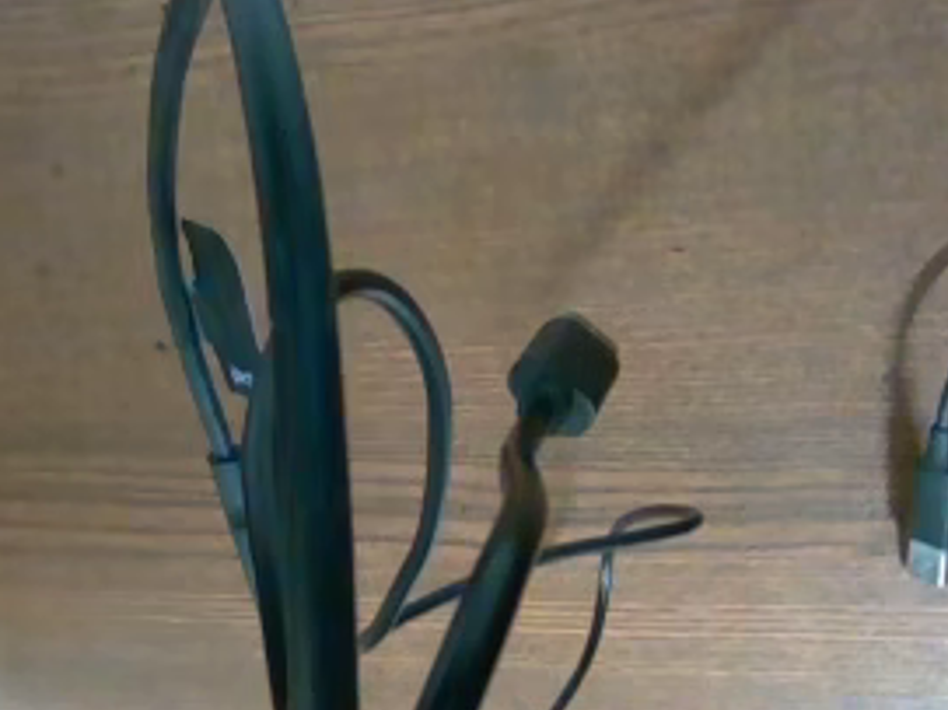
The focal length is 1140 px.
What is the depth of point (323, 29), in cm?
38.8
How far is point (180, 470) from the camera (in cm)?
41.7
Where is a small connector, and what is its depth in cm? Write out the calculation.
Pixel: (932, 533)
Endpoints: (934, 428), (934, 585)
Apparent size = 585 - 428 = 157 px
True size: about 4.8 cm
Distance = focal length * true size / apparent size = 1140 * 4.8 / 157 = 34.9 cm
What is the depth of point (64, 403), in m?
0.428
